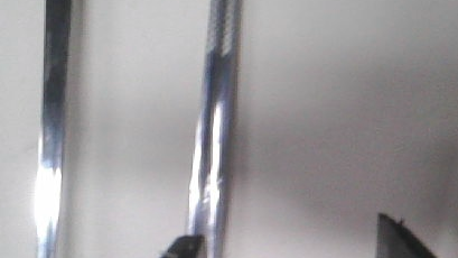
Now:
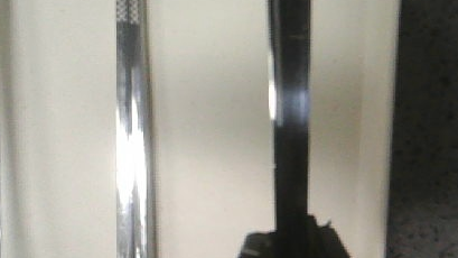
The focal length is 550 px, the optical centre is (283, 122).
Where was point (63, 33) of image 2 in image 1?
[143, 59]
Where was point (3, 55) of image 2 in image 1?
[73, 79]
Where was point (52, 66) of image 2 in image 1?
[127, 95]
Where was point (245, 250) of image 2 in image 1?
on the gripper
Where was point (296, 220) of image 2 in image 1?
moved
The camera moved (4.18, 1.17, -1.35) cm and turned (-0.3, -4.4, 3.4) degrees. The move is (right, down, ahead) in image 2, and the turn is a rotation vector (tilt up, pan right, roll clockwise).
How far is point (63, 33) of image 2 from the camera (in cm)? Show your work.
Match in image 1: (143, 59)
Lens distortion: small
Without the rotation = (143, 59) rotated by (0.3, 4.4, -3.4) degrees = (184, 64)
Parallax in x = 184 − 63 = 121 px
Pixels from centre = 184 − 283 = -99 px
Depth = (focal length × move right − pixels from centre × move ahead) / parallax = (550 × 4.18 − (-99) × (-1.35)) / 121 = (2299 − 133.65) / 121 = 2165.35 / 121 = 17.9 cm
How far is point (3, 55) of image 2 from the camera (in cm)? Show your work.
Match in image 1: (73, 79)
Lens distortion: small
Without the rotation = (73, 79) rotated by (0.3, 4.4, -3.4) degrees = (118, 88)
Parallax in x = 118 − 3 = 115 px
Pixels from centre = 118 − 283 = -165 px
Depth = (focal length × move right − pixels from centre × move ahead) / parallax = (550 × 4.18 − (-165) × (-1.35)) / 115 = (2299 − 222.75) / 115 = 2076.25 / 115 = 18.1 cm
